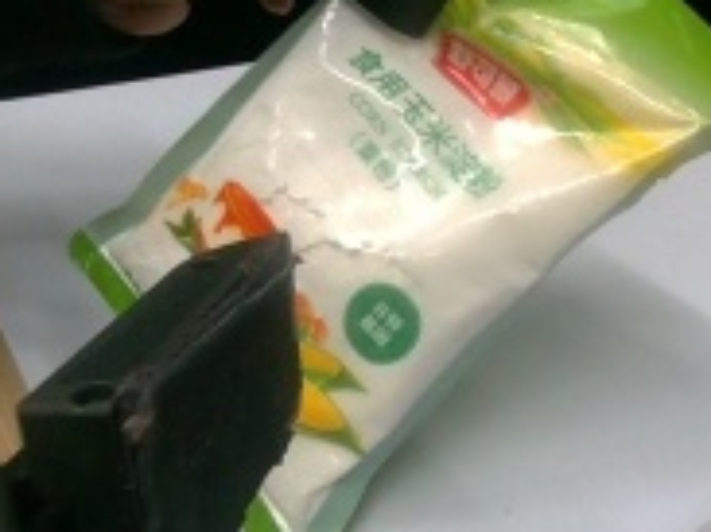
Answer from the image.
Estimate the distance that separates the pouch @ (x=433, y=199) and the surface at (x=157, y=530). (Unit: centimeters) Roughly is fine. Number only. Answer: 21
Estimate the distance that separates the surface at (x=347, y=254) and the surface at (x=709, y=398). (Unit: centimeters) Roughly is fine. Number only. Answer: 17
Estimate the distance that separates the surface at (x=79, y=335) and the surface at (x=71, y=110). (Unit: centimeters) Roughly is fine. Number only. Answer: 26
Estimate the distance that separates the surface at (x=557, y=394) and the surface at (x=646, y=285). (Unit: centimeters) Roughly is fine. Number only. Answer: 10
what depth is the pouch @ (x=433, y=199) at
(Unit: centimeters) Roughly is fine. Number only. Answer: 27
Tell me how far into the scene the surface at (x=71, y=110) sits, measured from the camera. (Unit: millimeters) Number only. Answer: 606
